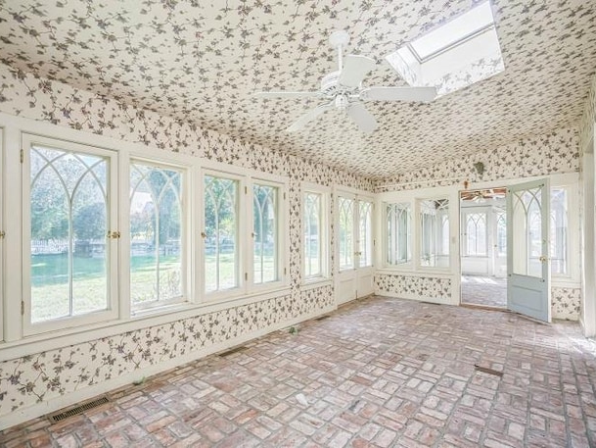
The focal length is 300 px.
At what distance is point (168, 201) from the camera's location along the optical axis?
3.24m

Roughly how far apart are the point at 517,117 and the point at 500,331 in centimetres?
298

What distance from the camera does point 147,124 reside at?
2.97m

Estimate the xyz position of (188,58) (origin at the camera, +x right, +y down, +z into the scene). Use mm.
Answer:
(-847, -1279, 2329)

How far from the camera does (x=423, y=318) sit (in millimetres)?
4808

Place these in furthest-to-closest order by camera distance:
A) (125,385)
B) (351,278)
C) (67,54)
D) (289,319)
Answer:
(351,278), (289,319), (125,385), (67,54)

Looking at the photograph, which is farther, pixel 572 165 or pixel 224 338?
pixel 572 165

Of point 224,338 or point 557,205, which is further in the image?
point 557,205

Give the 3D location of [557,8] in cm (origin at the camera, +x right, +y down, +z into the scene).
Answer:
(198, -164, 227)

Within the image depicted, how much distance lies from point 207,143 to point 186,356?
7.73 ft

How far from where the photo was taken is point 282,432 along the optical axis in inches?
82.0

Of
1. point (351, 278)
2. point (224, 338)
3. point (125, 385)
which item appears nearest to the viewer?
point (125, 385)

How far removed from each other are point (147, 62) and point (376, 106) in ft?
7.72

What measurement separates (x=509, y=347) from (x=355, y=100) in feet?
11.4

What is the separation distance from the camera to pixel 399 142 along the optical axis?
463 centimetres

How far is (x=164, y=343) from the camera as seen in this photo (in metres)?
3.04

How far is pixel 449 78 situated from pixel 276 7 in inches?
89.5

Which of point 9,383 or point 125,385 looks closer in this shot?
point 9,383

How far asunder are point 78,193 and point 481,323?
5382 mm

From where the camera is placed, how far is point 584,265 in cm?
405

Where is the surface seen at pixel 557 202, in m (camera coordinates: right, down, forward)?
(4.41, -0.37, 5.08)

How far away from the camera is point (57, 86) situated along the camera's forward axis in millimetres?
2412

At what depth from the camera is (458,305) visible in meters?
5.58
